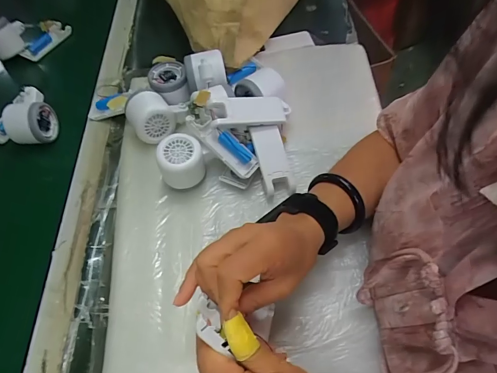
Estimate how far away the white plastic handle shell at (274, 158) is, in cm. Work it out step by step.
Edges: (251, 126), (271, 198)
Real size ≈ 9.7 cm
Size in pixels = √((271 − 251)² + (198 − 126)²) = 75 px
Focal length ≈ 330 px
Depth = focal length × real size / size in pixels = 330 × 9.7 / 75 = 42.7 cm
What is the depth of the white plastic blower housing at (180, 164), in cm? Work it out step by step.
Edges: (180, 133), (180, 189)
Real size ≈ 7.3 cm
Size in pixels = 189 − 133 = 56 px
Depth = focal length × real size / size in pixels = 330 × 7.3 / 56 = 43.0 cm
